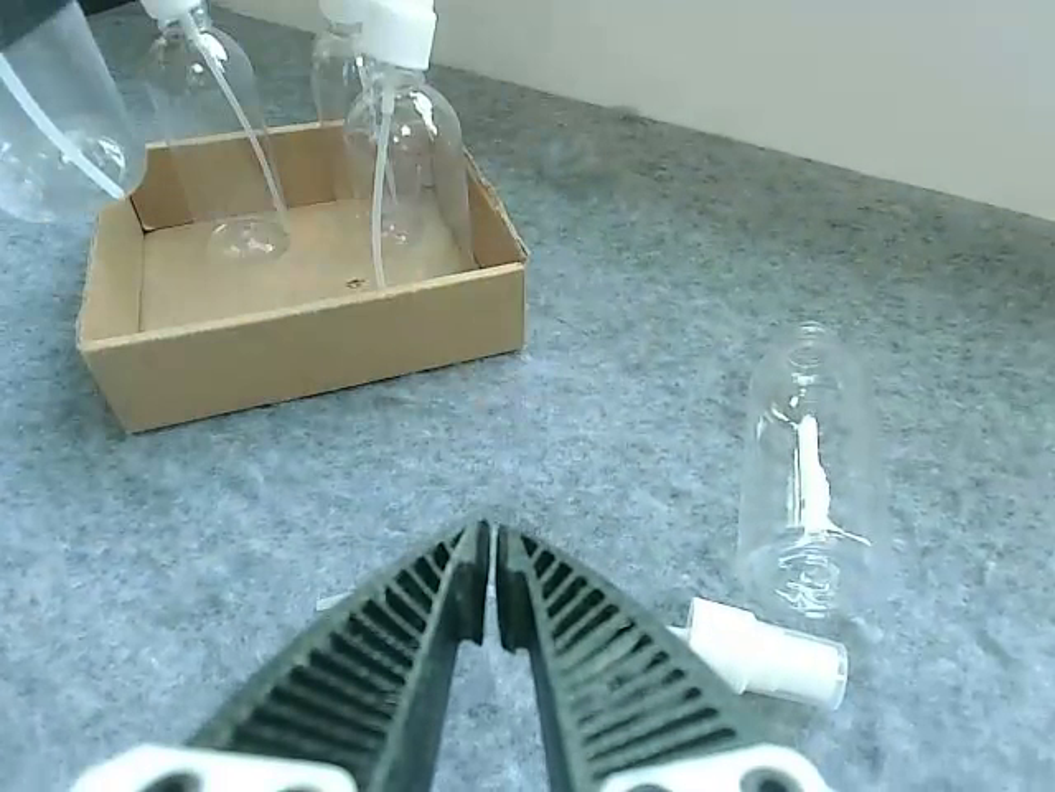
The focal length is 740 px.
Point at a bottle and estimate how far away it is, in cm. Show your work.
Pixel: (200, 73)
Edge pixels: (168, 138), (261, 116)
Size in pixels = √((261 − 168)² + (138 − 116)²) = 96 px
True size ≈ 3.9 cm
Depth = focal length × true size / size in pixels = 740 × 3.9 / 96 = 30.1 cm
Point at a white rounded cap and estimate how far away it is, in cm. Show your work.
Pixel: (401, 25)
Edge pixels: (364, 25), (433, 37)
Size in pixels = √((433 − 364)² + (37 − 25)²) = 70 px
True size ≈ 2.1 cm
Depth = focal length × true size / size in pixels = 740 × 2.1 / 70 = 22.2 cm
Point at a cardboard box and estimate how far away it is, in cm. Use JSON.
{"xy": [185, 337], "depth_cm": 24.3}
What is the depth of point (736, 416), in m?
0.28
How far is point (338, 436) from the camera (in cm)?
26.7
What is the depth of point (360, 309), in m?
0.26
